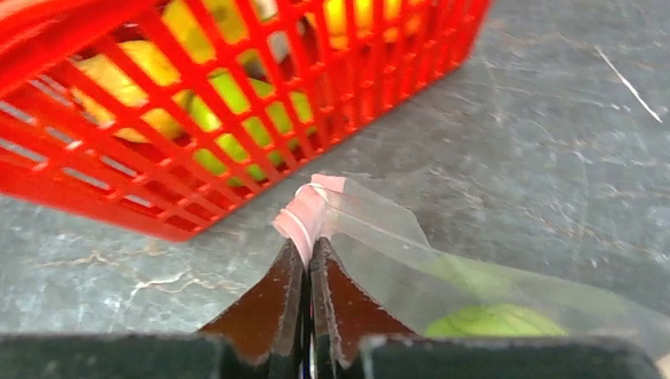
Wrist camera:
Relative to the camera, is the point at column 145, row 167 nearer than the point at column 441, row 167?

Yes.

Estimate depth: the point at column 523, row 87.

From where the picture was taken, the point at column 523, row 87 is about 359mm away.

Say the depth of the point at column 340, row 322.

The z-distance from the camera to the point at column 340, row 322 is 82mm.

